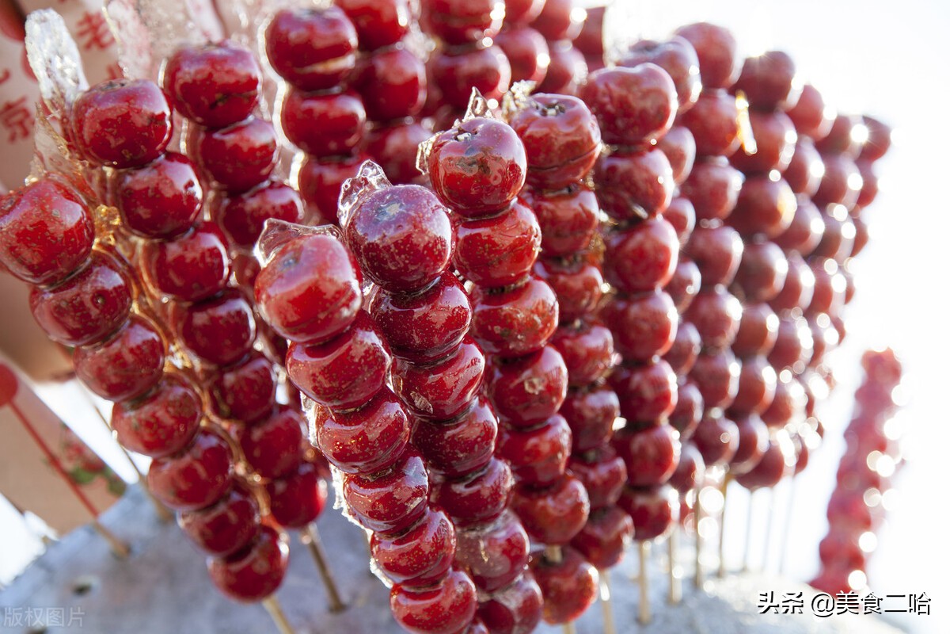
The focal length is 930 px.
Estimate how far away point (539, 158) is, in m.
0.308
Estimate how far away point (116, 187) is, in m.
0.310
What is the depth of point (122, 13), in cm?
35.2
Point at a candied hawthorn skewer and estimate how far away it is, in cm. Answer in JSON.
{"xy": [231, 312], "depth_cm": 33.8}
